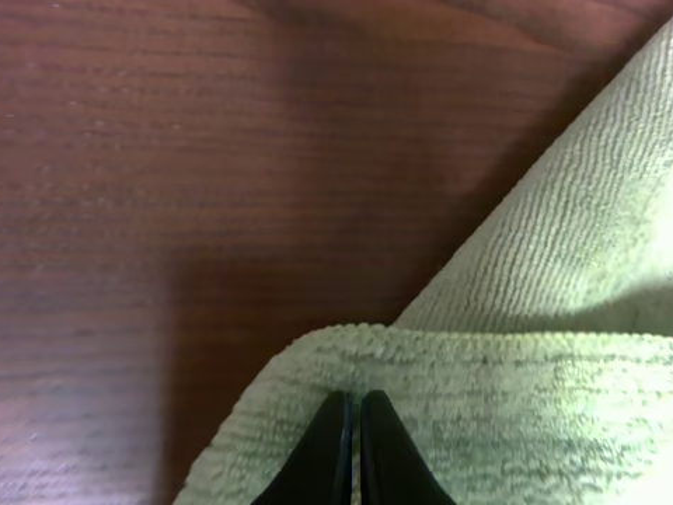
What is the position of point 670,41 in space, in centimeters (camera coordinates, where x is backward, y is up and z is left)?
(-13.6, 6.5, -10.3)

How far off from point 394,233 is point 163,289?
6.2 cm

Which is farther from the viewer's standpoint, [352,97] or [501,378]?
[352,97]

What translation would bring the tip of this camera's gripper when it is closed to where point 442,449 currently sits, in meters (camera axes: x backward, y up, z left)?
(-0.010, -0.012, -0.022)

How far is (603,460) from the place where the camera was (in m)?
0.11

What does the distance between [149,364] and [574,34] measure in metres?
0.16

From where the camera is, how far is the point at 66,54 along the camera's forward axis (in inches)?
4.36

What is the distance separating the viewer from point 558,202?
4.91 inches

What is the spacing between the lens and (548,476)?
108 millimetres

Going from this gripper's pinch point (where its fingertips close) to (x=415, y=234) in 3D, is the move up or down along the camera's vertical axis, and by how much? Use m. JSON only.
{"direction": "up", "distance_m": 0.039}

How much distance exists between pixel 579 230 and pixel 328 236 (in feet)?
0.23

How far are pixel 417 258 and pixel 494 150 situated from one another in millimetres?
42

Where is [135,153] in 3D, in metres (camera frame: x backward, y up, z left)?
(-0.113, 0.024, 0.049)

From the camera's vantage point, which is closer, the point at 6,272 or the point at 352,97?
the point at 6,272

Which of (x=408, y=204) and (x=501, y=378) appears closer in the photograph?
(x=501, y=378)

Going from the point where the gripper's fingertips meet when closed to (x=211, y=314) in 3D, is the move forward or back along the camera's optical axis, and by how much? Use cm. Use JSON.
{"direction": "forward", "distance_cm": 2.0}

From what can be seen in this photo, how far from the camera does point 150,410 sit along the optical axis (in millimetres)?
110

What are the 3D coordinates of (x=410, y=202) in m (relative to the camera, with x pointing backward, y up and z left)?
(-0.129, 0.014, -0.021)

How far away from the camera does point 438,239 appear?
13.0 centimetres

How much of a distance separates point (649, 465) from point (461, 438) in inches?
2.05

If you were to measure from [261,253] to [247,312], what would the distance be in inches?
0.61

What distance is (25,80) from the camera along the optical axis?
0.11m

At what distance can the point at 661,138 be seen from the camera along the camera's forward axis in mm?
131

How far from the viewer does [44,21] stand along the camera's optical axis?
11.0cm

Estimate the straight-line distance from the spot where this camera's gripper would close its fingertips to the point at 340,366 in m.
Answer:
0.01
